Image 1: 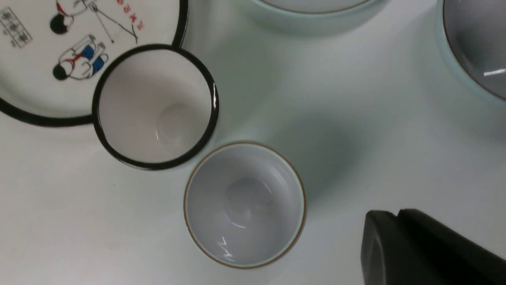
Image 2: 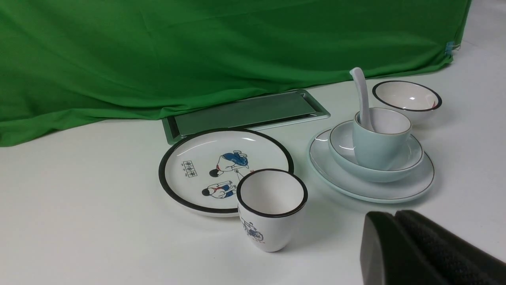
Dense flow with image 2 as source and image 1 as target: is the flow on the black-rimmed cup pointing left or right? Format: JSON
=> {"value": "left"}
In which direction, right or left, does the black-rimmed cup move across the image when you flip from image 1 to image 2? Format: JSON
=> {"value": "right"}
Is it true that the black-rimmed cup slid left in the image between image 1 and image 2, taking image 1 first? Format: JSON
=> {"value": "no"}
